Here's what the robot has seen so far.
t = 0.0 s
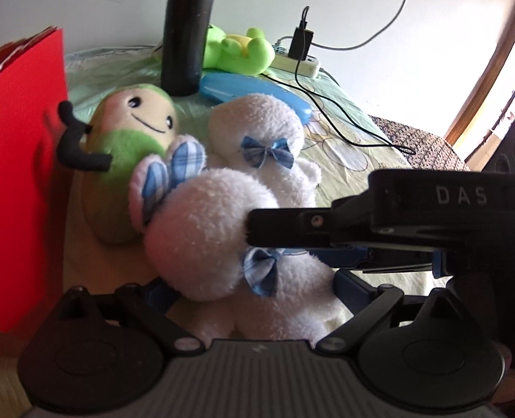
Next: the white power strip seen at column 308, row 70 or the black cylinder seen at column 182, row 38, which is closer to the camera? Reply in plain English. The closer one is the black cylinder.
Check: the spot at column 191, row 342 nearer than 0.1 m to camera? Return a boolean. True
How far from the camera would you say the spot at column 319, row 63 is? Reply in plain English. Depth: 0.448 m.
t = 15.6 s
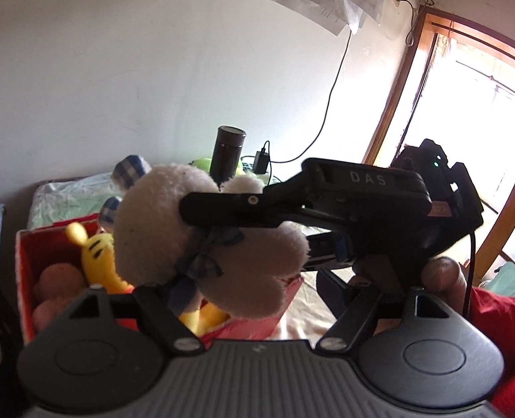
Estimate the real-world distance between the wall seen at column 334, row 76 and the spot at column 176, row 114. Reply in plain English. I'd say 0.700 m.
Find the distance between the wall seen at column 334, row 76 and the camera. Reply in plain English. Approximately 0.925 m.
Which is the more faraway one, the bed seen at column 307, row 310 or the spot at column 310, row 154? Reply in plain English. It's the spot at column 310, row 154.
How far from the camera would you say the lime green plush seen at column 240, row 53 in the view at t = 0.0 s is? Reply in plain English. It's about 0.328 m away.
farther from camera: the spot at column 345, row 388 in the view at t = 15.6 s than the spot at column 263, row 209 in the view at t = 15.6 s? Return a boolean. False
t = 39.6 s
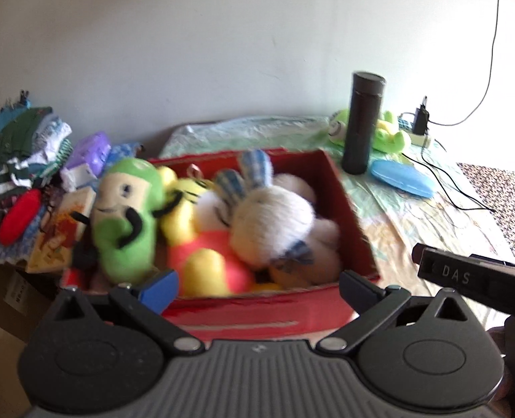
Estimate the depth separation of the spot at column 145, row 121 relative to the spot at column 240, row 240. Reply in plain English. Depth difference is 0.429 m.
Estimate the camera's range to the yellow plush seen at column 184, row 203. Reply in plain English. Around 0.227 m.
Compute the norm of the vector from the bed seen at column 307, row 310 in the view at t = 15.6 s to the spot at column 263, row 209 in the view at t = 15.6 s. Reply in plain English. 0.347 m or so.
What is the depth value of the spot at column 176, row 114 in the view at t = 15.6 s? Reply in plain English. 0.630 m or so.
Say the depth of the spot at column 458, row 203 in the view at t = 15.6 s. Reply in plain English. 0.126 m from the camera.
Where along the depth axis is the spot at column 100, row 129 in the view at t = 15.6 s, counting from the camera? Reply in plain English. 0.509 m, roughly.
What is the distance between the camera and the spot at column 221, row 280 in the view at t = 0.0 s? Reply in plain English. Looks like 0.111 m.
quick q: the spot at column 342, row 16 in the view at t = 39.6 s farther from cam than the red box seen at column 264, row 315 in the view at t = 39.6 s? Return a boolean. True
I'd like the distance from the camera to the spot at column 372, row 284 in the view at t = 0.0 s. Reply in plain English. The spot at column 372, row 284 in the view at t = 0.0 s sits about 0.190 m away.
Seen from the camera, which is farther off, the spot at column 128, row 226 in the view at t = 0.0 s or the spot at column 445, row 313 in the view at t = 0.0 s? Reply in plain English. That would be the spot at column 128, row 226 in the view at t = 0.0 s.
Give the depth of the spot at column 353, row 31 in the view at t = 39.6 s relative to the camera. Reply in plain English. About 0.469 m from the camera.
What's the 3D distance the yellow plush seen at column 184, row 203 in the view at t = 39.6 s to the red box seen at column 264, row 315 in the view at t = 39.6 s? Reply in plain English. ~0.124 m
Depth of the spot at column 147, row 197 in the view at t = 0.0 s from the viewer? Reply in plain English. Somewhere near 0.112 m.
